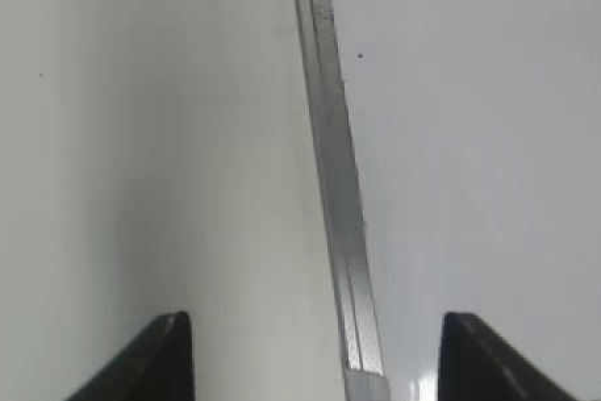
I want to know how far the board at (x=476, y=184) is from the camera. Answer in a sentence. From where the picture was taken, the board at (x=476, y=184) is about 330 millimeters away.
Is the board at (x=476, y=184) left or right of the gripper, and by how much? Answer in a sentence. With respect to the gripper tips, the lateral displacement of the board at (x=476, y=184) is 90 millimeters right.
